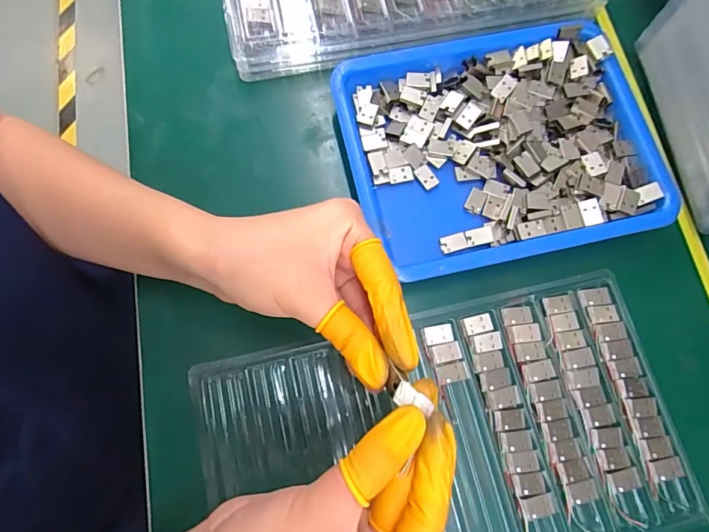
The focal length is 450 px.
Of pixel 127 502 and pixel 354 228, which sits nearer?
pixel 354 228

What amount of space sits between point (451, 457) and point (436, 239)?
0.165 meters

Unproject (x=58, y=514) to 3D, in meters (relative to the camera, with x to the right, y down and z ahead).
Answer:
(-0.174, 0.146, 0.264)

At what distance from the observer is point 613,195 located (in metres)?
0.307

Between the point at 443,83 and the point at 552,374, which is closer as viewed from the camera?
the point at 552,374

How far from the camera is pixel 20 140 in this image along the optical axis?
0.924 feet

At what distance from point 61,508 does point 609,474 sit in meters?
0.330

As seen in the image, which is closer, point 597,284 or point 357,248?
point 357,248

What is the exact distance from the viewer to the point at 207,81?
0.361 meters

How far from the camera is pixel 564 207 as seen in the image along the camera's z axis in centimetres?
31.4

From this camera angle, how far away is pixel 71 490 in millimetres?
272

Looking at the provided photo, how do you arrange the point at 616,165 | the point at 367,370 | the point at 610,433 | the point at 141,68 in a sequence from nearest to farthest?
1. the point at 367,370
2. the point at 610,433
3. the point at 616,165
4. the point at 141,68

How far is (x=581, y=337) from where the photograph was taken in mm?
298

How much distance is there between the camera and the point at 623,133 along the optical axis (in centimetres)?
32.3

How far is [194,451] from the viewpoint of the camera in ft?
0.925

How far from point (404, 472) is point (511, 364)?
5.07 inches

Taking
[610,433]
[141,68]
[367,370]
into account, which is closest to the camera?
[367,370]

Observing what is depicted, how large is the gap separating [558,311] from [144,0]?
16.22 inches

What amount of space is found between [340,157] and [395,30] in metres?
0.112

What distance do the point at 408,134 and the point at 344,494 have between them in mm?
245

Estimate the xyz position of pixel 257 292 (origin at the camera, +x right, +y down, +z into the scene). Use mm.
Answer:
(-47, 13, 218)

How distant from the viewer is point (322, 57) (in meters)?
0.352

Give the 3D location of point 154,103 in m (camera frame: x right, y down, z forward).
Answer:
(-0.154, -0.125, 0.347)
